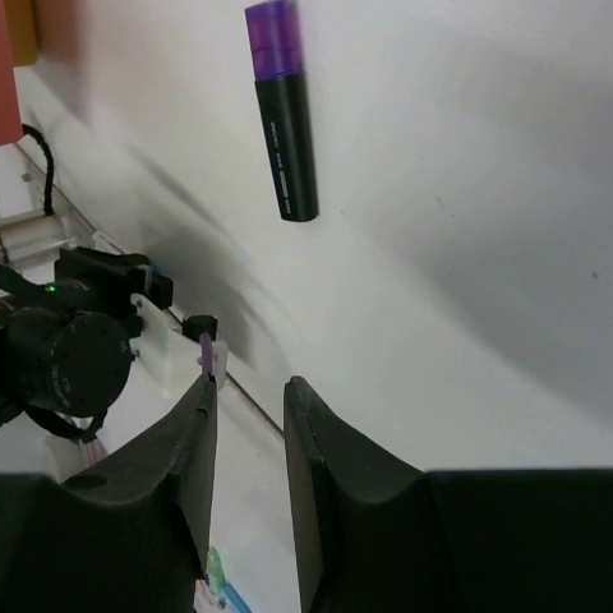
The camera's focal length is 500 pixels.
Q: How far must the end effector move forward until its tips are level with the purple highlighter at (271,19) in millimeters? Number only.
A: 171
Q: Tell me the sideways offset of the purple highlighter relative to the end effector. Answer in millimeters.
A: right by 10
